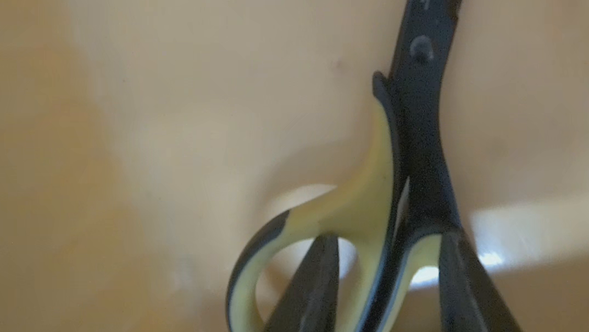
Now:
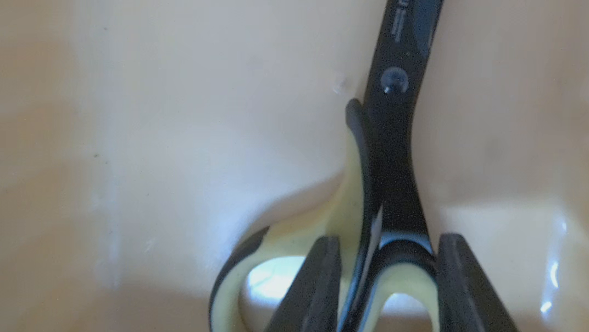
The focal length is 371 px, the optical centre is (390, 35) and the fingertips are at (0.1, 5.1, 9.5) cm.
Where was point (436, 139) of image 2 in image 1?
[465, 108]
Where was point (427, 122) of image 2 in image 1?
[456, 91]
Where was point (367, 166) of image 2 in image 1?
[397, 137]
